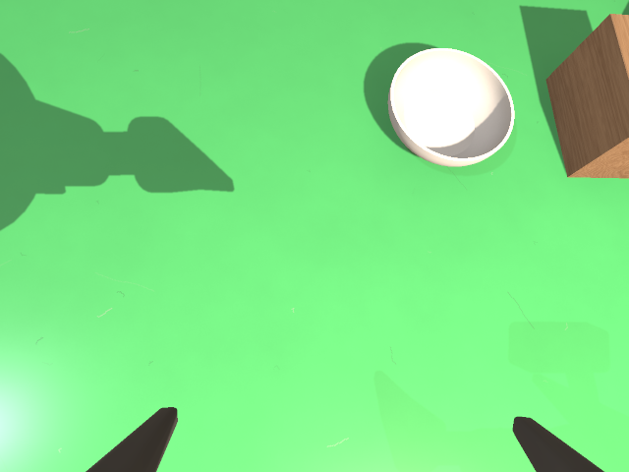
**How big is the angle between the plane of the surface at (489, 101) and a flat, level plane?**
59°.

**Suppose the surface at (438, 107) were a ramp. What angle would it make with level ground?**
0°.

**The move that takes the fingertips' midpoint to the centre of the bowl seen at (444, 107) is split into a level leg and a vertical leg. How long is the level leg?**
8.8 inches.

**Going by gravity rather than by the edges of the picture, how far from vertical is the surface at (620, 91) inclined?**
0°.

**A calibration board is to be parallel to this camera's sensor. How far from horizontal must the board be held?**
19°.

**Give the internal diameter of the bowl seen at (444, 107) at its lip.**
3.4 inches.

